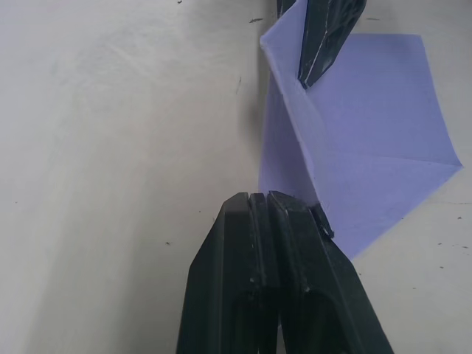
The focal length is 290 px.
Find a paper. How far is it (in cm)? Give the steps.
Pixel: (359, 143)
Edges: (269, 30), (417, 204)
Size in the image = √((417 - 269)² + (204 - 30)²) = 228 px
Physical size ≈ 8.1 cm
Depth = focal length · physical size / size in the image = 290 · 8.1 / 228 = 10.3 cm
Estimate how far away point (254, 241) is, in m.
0.064
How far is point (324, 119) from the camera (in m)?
0.117
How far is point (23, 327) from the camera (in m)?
0.092
